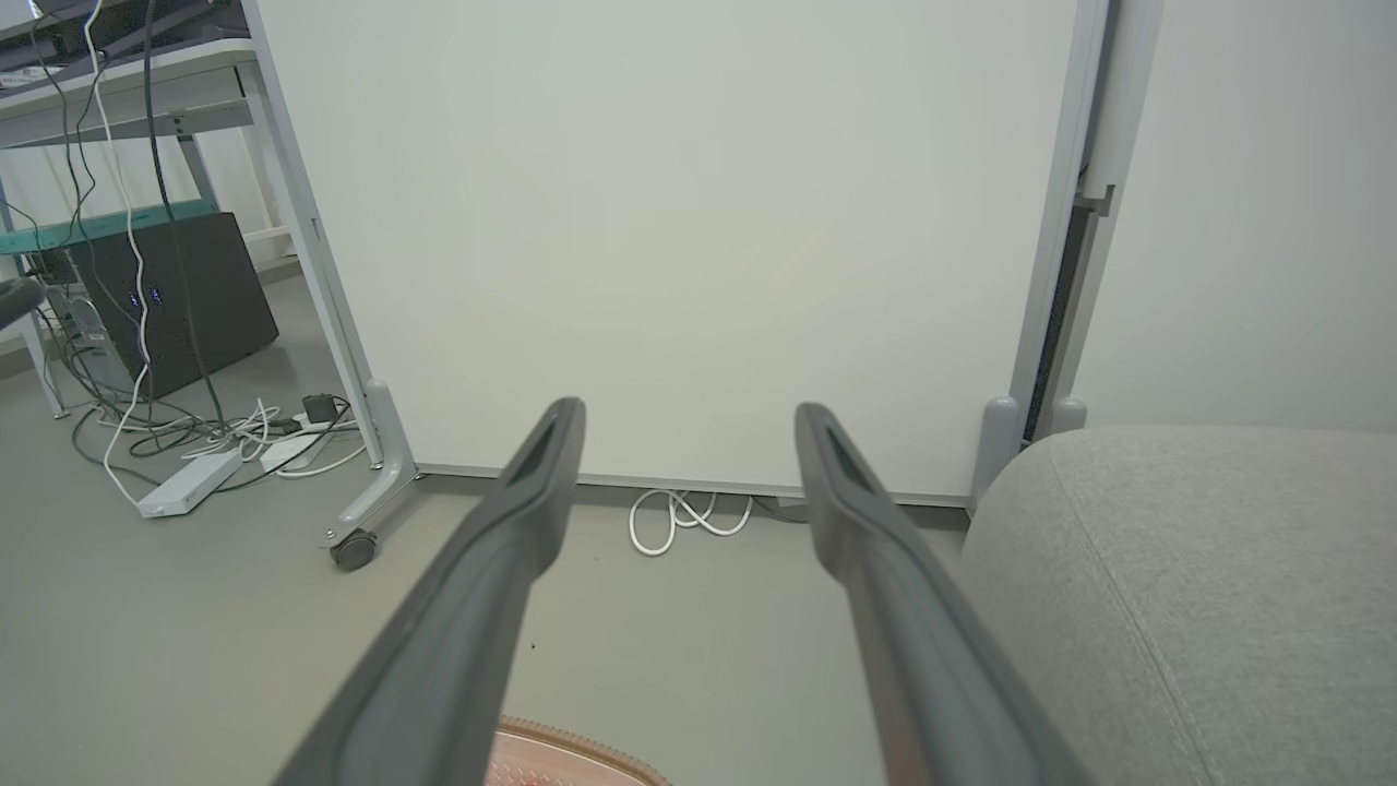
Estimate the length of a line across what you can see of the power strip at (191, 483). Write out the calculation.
Real size: about 21.2 cm
Endpoints: (149, 517), (238, 448)
Apparent size = sqrt((238 - 149)^2 + (517 - 448)^2) = 113 px
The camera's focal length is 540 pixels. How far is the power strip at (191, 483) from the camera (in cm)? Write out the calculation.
Distance from the camera = focal length * real size / apparent size = 540 * 21.2 / 113 = 101.3 cm
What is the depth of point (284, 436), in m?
1.212
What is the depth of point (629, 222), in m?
0.692
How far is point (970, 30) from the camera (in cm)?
53.1
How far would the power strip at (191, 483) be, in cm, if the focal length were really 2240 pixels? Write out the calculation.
Distance from the camera = focal length * real size / apparent size = 2240 * 21.2 / 113 = 420.2 cm
